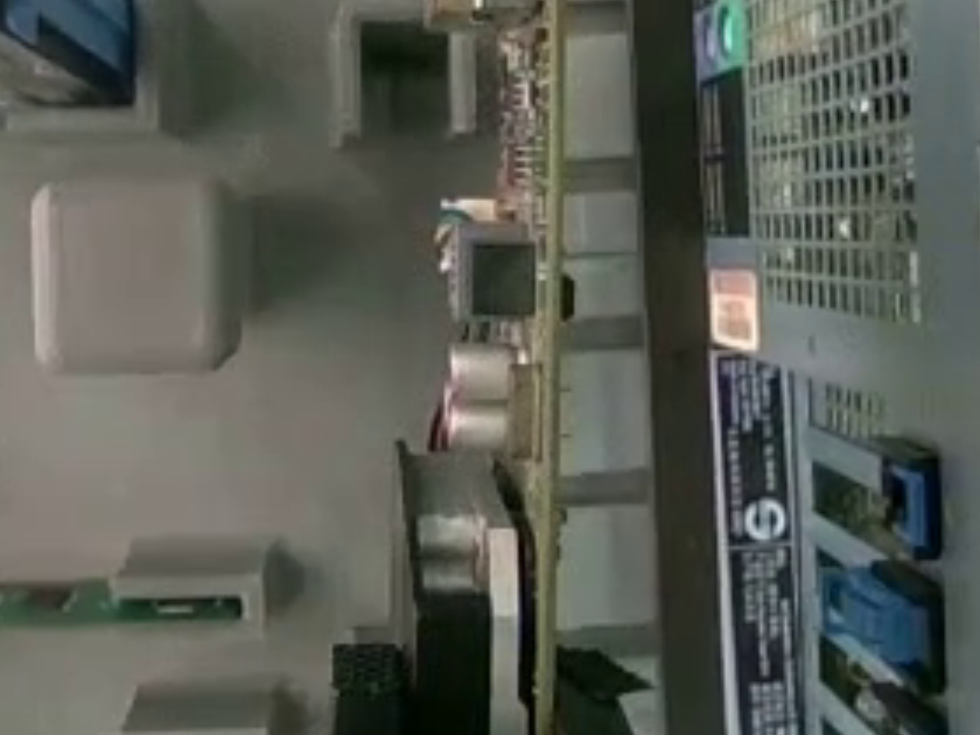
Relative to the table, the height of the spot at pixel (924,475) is 0.145 meters.
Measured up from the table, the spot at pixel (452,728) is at 0.211 meters.
